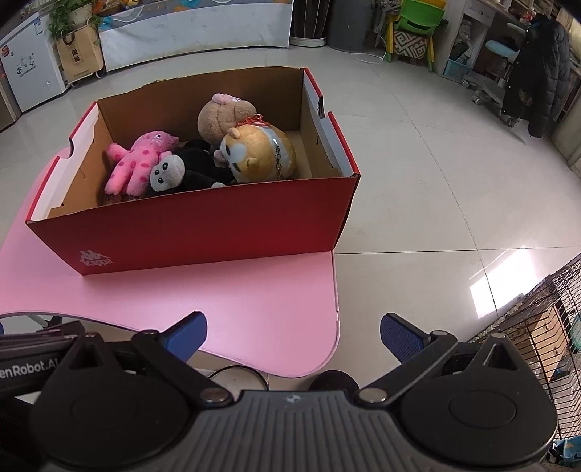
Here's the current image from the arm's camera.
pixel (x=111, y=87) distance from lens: 109 centimetres
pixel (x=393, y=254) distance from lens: 63 centimetres
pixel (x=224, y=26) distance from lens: 116 centimetres
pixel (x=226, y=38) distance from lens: 124 centimetres
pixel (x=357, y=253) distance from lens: 63 centimetres
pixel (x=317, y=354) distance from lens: 25 centimetres
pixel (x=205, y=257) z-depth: 28 centimetres
